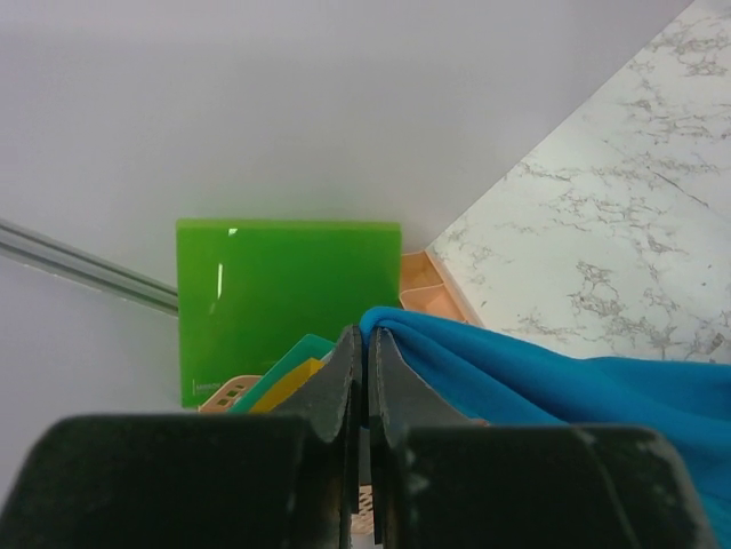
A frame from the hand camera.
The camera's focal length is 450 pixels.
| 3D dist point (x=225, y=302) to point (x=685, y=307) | 567 mm. |
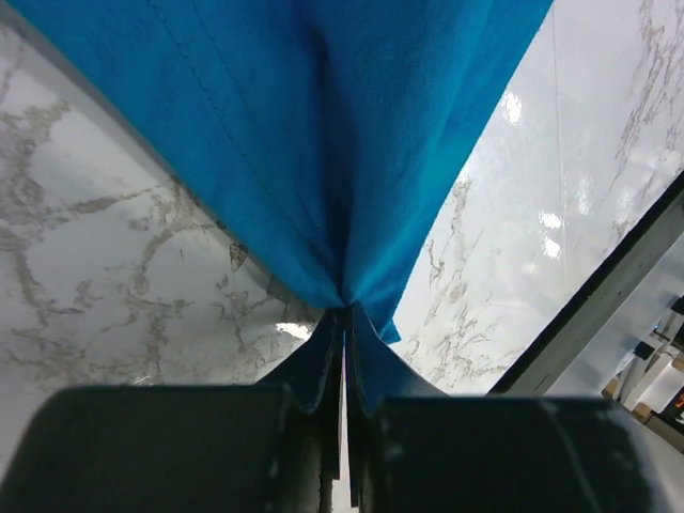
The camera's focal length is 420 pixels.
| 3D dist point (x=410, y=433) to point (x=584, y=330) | 460 mm. |
